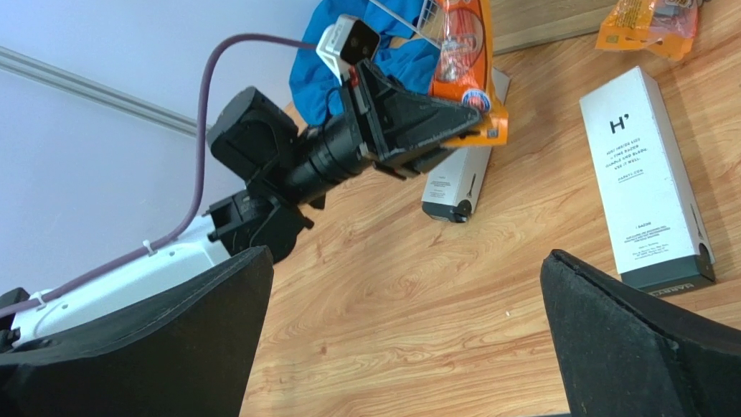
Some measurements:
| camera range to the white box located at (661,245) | 326 mm |
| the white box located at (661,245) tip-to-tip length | 181 mm |
